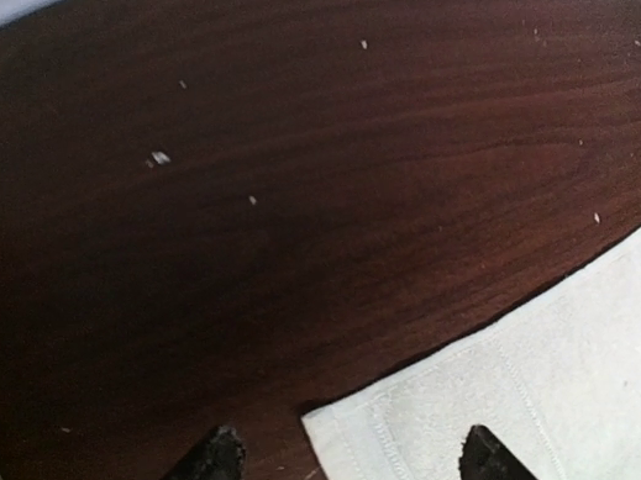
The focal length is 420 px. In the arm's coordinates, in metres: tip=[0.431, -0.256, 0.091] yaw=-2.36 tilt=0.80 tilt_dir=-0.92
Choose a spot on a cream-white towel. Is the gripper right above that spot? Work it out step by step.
Cream-white towel: at (599, 381)
Where the gripper would land: (323, 423)
Offset right in the image ~ 0.149 m
Offset up in the image ~ 0.010 m
Image right, in the arm's axes = (cos(yaw), sin(yaw)) = (cos(-2.36), sin(-2.36)) = (-0.710, -0.704)
Image up, in the arm's axes = (-sin(yaw), cos(yaw)) = (0.704, -0.710)
Move = offset right * image right + offset up * image up = 0.149 * (-0.710, -0.704) + 0.010 * (0.704, -0.710) = (-0.099, -0.112) m
Target = tip + move = (0.431, -0.256) + (-0.099, -0.112) = (0.332, -0.368) m
Length of the move = sqrt((-0.099)**2 + (-0.112)**2) = 0.149 m
Lined up (within 0.02 m)? 0.149 >= 0.02, so no
